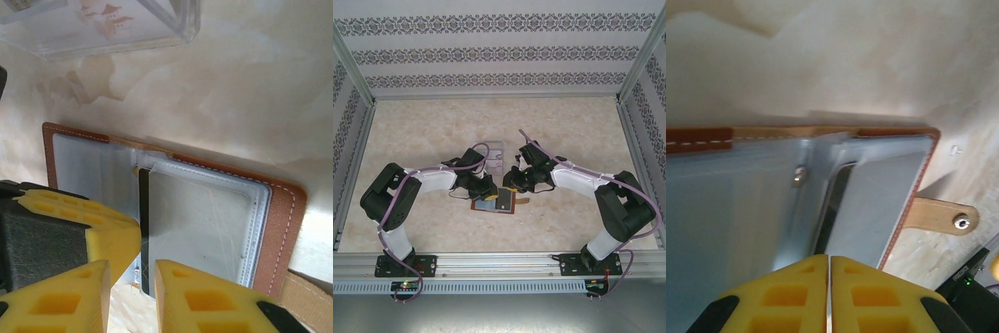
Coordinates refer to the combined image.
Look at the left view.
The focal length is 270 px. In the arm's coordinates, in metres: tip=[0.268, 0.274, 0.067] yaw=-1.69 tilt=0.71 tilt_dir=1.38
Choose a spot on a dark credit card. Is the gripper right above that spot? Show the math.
Dark credit card: pixel (144, 209)
Where the gripper would land: (199, 214)
Gap right in the image ≈ -0.032 m
Gap up in the image ≈ -0.009 m
Image right, in the arm's axes = (cos(yaw), sin(yaw)) = (cos(-1.69), sin(-1.69)) = (-0.119, -0.993)
Image up, in the arm's axes = (-sin(yaw), cos(yaw)) = (0.993, -0.119)
Move = gap right × image right + gap up × image up = -0.032 × (-0.119, -0.993) + (-0.009) × (0.993, -0.119) = (-0.005, 0.033) m
New position = tip + move = (0.268, 0.274) + (-0.005, 0.033) = (0.263, 0.307) m
Distance to move = √((-0.005)² + 0.033²) = 0.033 m
Lined up (within 0.02 m)? 0.033 ≥ 0.02, so no
